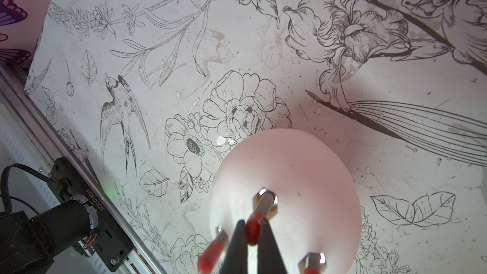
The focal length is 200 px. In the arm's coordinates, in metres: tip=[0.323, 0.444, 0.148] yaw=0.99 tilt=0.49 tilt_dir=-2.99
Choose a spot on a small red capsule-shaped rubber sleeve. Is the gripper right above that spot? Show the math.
Small red capsule-shaped rubber sleeve: at (251, 222)
Spot straight below the gripper: (252, 232)
Gap right in the picture ~ -0.001 m
Gap up in the picture ~ 0.004 m
Picture right, in the arm's axes = (cos(yaw), sin(yaw)) = (cos(0.99), sin(0.99)) = (0.549, 0.836)
Picture up, in the arm's axes = (-sin(yaw), cos(yaw)) = (-0.836, 0.549)
Move = gap right * picture right + gap up * picture up = -0.001 * (0.549, 0.836) + 0.004 * (-0.836, 0.549) = (-0.004, 0.001) m
Target = tip + move = (0.323, 0.444) + (-0.004, 0.001) = (0.319, 0.445) m
Length of the move = sqrt((-0.004)**2 + 0.001**2) = 0.004 m
Lined up (within 0.02 m)? 0.004 < 0.02, so yes
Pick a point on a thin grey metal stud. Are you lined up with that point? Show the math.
Thin grey metal stud: at (265, 203)
Spot straight below the gripper: (252, 232)
Gap right in the picture ~ 0.000 m
Gap up in the picture ~ 0.004 m
Picture right, in the arm's axes = (cos(yaw), sin(yaw)) = (cos(0.99), sin(0.99)) = (0.549, 0.836)
Picture up, in the arm's axes = (-sin(yaw), cos(yaw)) = (-0.836, 0.549)
Move = gap right * picture right + gap up * picture up = 0.000 * (0.549, 0.836) + 0.004 * (-0.836, 0.549) = (-0.003, 0.002) m
Target = tip + move = (0.323, 0.444) + (-0.003, 0.002) = (0.320, 0.446) m
Length of the move = sqrt((-0.003)**2 + 0.002**2) = 0.004 m
Lined up (within 0.02 m)? 0.004 < 0.02, so yes
